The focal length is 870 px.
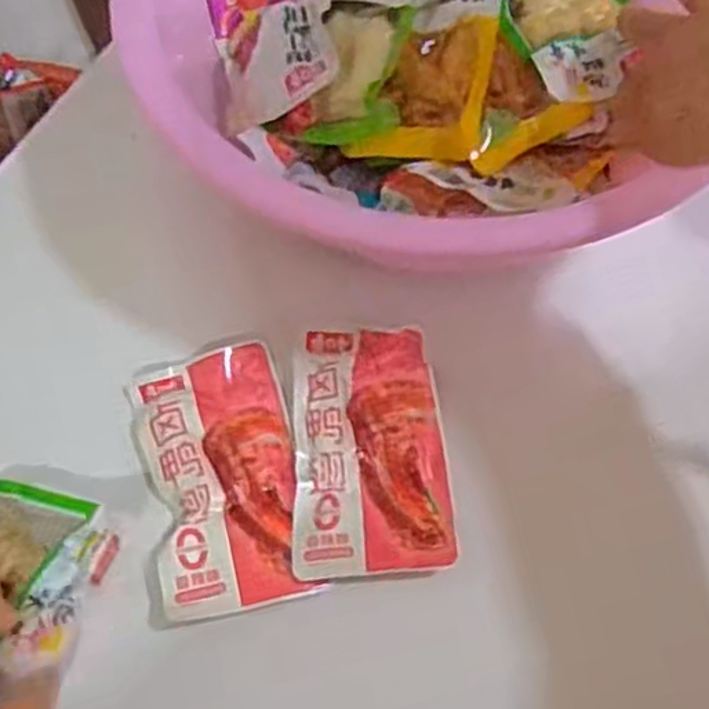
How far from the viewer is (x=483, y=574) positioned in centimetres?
40.6

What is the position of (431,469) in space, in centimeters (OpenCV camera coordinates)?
(3.8, 5.8, 42.9)

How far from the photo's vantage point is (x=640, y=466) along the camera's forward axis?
430mm

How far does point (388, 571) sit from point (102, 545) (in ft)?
0.44

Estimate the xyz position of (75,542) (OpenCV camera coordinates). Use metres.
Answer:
(-0.130, 0.088, 0.410)

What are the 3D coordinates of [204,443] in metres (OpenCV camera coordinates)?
(-0.075, 0.045, 0.442)

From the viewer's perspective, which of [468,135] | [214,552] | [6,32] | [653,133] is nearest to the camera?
[653,133]

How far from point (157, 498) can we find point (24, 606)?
2.99 inches

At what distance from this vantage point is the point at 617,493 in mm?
422

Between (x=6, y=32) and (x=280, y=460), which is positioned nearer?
(x=280, y=460)

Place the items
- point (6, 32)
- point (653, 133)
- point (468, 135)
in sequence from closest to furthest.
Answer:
point (653, 133), point (468, 135), point (6, 32)

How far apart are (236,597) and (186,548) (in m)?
0.03

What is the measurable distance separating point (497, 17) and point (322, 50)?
0.331ft

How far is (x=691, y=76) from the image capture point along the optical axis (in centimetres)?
36.1

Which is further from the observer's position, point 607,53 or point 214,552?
point 607,53

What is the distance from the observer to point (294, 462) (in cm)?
43.9

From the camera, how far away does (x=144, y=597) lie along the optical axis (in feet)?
1.32

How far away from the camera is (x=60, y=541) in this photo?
1.348 feet

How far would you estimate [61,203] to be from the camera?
512 millimetres

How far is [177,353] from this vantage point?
1.580 ft

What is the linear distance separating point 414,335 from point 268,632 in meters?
0.17

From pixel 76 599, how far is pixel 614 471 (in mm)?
263

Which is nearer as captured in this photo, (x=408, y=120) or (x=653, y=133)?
(x=653, y=133)
